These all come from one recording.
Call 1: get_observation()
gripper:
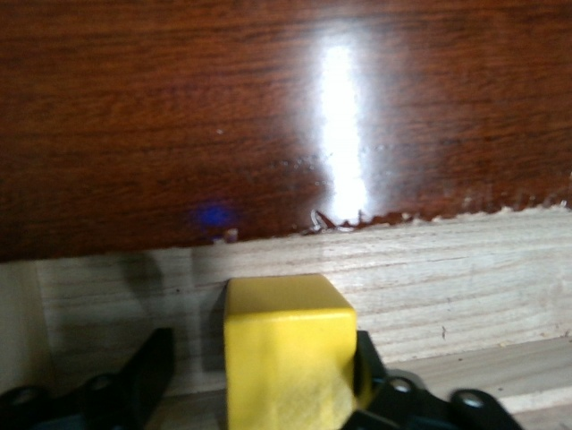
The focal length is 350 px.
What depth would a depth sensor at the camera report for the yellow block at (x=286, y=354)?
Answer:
roughly 12.7 cm
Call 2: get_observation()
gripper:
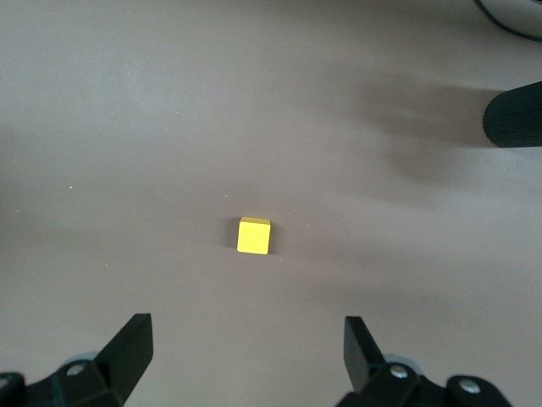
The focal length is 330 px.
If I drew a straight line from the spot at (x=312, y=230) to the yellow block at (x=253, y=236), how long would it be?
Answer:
roughly 11.3 cm
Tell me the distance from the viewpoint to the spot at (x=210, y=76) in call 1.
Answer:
roughly 7.5 cm
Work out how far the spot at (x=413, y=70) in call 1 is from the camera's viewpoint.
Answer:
roughly 8.1 cm
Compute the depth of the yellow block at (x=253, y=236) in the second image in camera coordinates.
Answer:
roughly 52.6 cm
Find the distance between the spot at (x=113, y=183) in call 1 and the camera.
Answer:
roughly 7.5 cm
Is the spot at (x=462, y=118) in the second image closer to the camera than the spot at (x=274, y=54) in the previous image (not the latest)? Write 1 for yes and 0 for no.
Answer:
0
